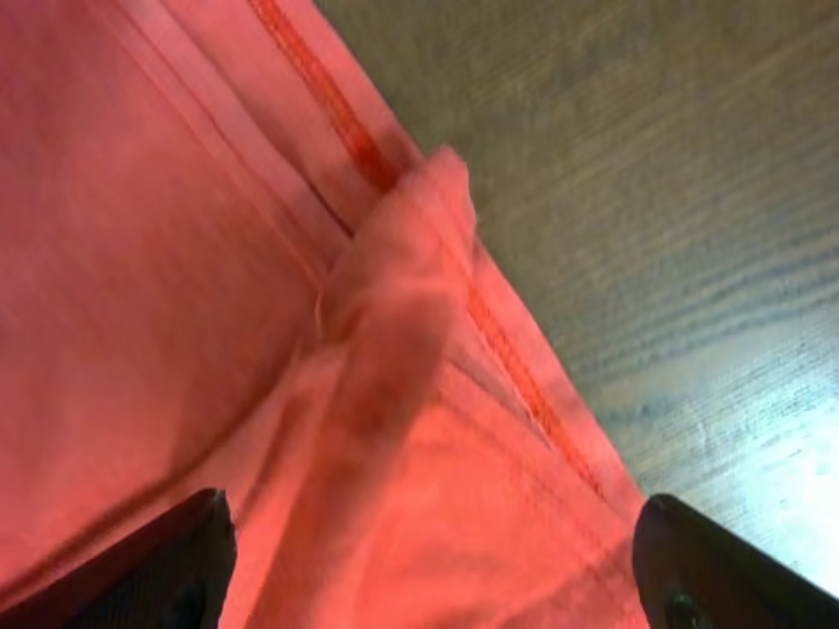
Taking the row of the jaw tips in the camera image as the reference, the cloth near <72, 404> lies above it.
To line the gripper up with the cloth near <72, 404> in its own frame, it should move 4.3 inches left and 1.0 inches down.
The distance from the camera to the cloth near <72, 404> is 6.7 inches.
